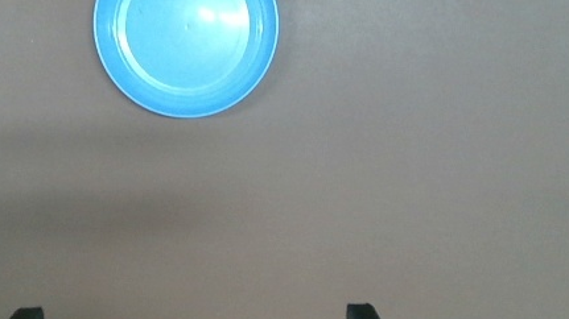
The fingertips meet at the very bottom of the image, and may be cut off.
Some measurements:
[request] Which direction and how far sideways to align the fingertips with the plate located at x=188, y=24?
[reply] Left by 3.1 centimetres
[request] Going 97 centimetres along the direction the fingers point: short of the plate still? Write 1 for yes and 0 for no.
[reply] 0
